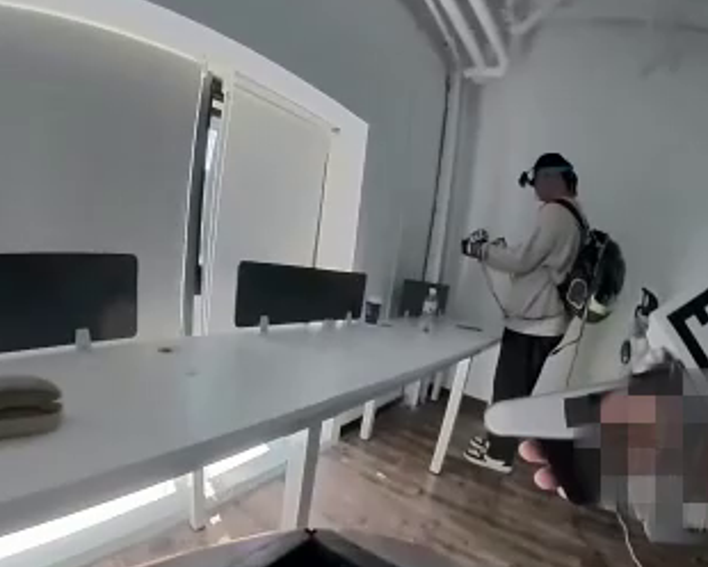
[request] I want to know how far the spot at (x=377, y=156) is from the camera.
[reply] The range from the camera to the spot at (x=377, y=156) is 202.8 centimeters.
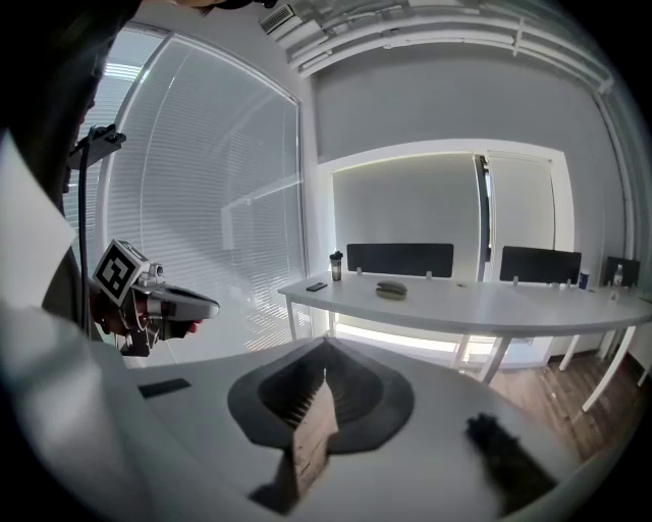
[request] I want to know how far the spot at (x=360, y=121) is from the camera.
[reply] The range from the camera to the spot at (x=360, y=121) is 108.9 centimeters.
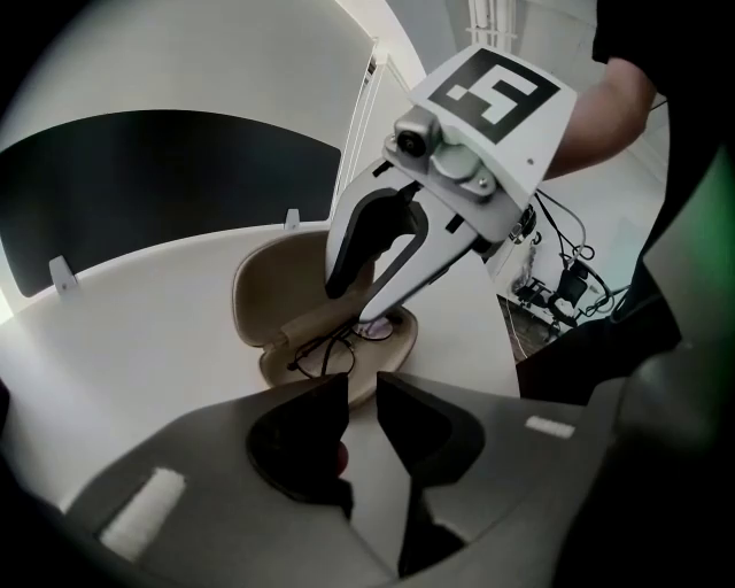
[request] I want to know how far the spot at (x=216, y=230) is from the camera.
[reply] The range from the camera to the spot at (x=216, y=230) is 29.3 centimeters.
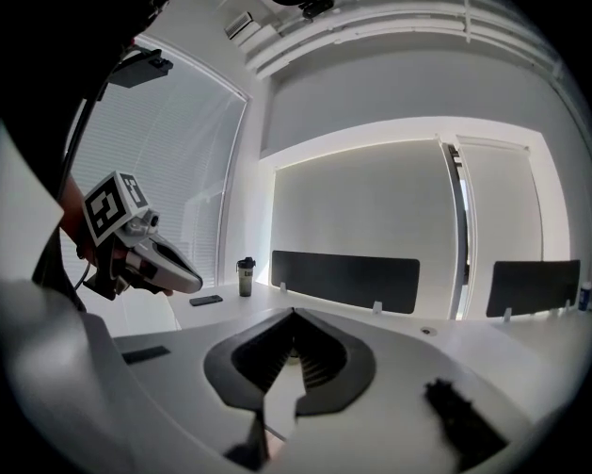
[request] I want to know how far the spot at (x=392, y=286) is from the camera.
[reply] The range from the camera to the spot at (x=392, y=286) is 52.0 centimeters.
